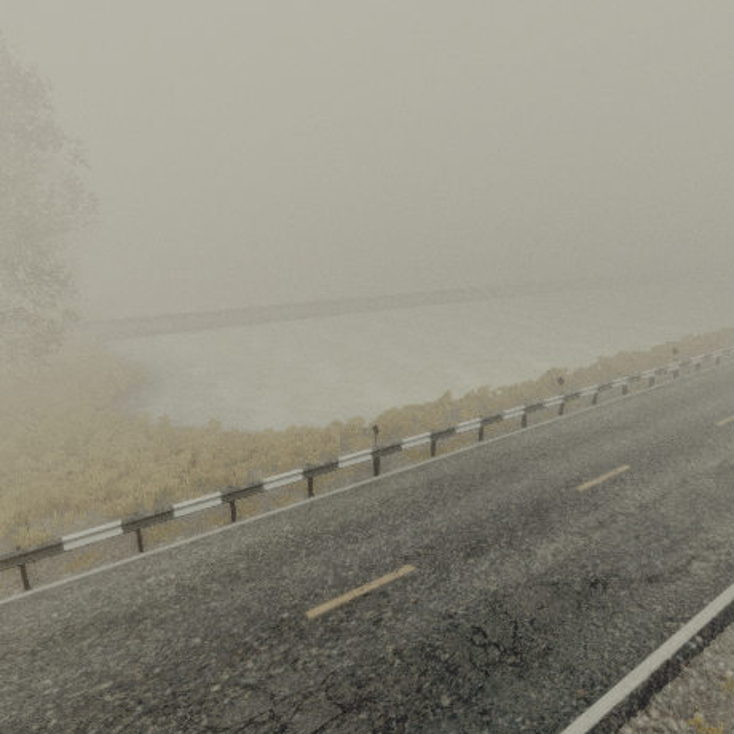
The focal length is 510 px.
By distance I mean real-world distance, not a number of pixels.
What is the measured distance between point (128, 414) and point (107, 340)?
61.9 feet

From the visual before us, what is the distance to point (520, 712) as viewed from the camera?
6.67m

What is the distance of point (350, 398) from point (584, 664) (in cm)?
1605

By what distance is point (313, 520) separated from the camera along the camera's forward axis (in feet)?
37.1

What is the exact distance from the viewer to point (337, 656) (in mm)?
7492

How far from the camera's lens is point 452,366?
28.5 metres

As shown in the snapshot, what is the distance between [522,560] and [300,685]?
15.6 feet

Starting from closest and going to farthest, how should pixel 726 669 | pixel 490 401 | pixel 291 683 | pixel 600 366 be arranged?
pixel 291 683 → pixel 726 669 → pixel 490 401 → pixel 600 366

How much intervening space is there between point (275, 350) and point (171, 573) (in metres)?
24.6

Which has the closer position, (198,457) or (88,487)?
(88,487)

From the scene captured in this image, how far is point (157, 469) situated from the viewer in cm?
1401

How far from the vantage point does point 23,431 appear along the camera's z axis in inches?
696

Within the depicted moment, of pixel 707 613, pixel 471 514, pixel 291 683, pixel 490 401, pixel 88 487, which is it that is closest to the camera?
pixel 291 683

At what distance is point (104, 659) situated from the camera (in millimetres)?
7466

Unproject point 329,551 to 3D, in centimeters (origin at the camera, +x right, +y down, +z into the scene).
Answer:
(-75, 367, 1008)

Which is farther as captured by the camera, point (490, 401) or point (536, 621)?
point (490, 401)

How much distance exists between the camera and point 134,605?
28.4ft

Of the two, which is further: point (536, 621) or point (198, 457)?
point (198, 457)

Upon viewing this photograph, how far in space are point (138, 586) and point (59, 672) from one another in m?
1.99
